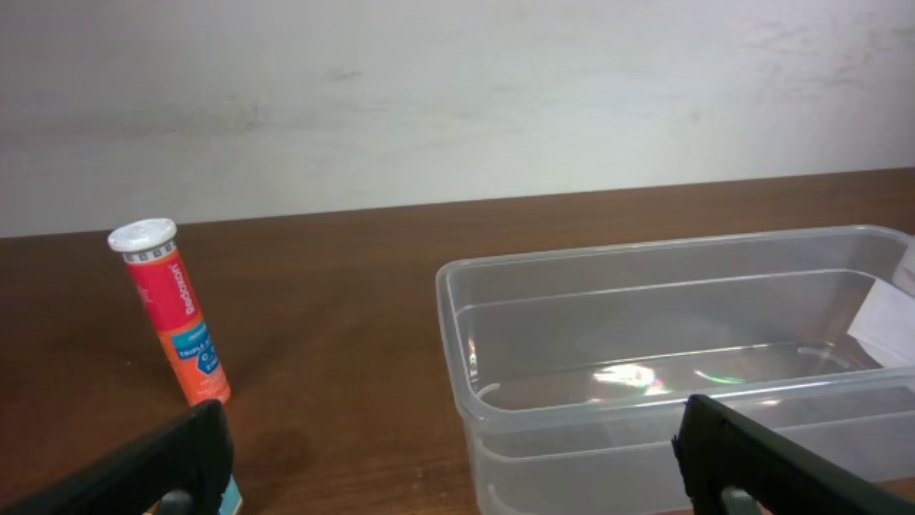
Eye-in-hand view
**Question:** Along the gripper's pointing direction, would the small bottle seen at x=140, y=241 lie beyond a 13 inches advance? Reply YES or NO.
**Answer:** NO.

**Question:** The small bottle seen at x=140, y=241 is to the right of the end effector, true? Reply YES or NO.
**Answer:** NO.

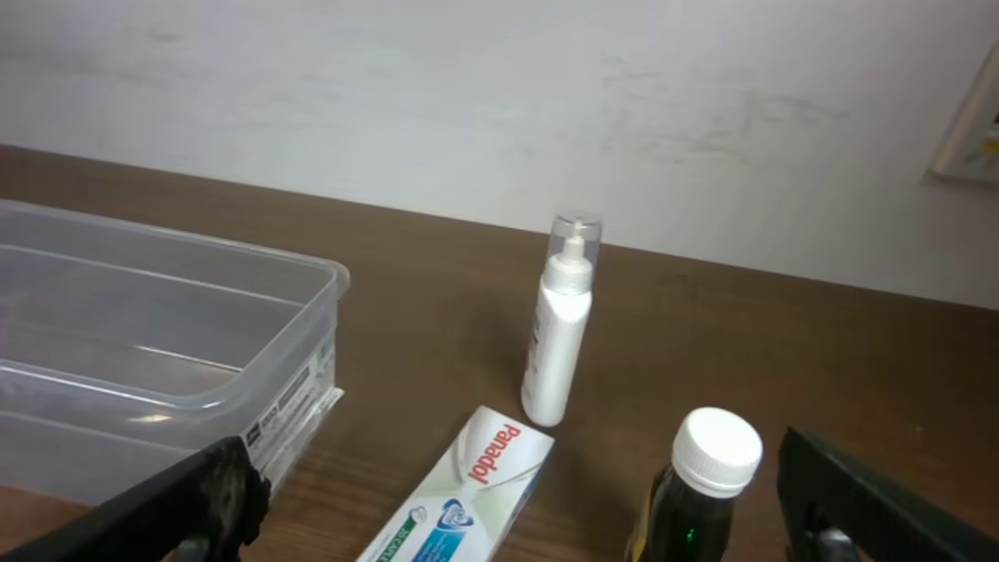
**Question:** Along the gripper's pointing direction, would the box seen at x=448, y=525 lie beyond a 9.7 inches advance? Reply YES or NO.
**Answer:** NO.

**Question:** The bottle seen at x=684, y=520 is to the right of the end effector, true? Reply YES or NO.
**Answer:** YES.

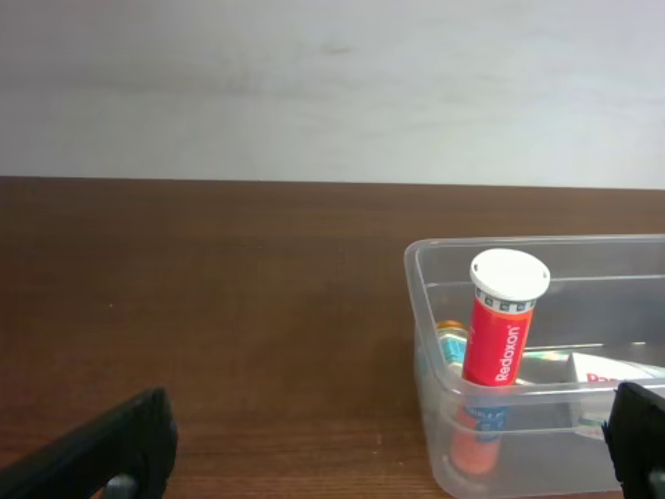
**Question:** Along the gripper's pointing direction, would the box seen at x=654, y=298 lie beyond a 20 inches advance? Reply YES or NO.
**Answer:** NO.

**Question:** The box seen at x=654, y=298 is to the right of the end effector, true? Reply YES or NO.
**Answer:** YES.

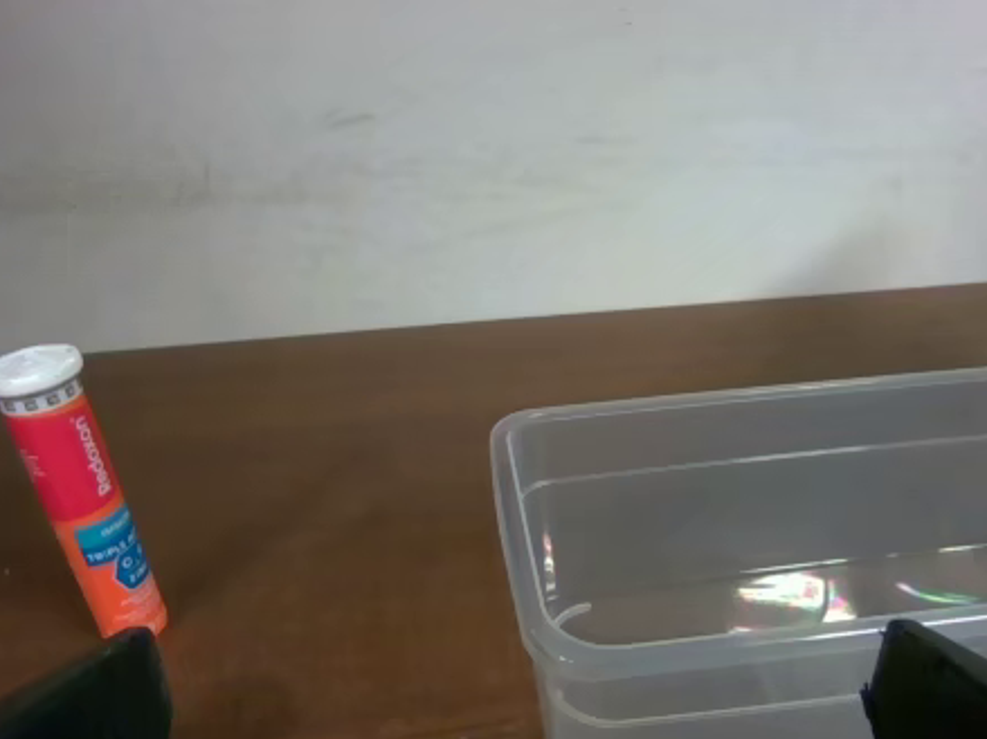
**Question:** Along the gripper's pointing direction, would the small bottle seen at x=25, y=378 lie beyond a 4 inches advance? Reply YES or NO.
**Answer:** YES.

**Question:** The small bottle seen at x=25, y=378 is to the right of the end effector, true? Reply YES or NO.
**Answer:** NO.

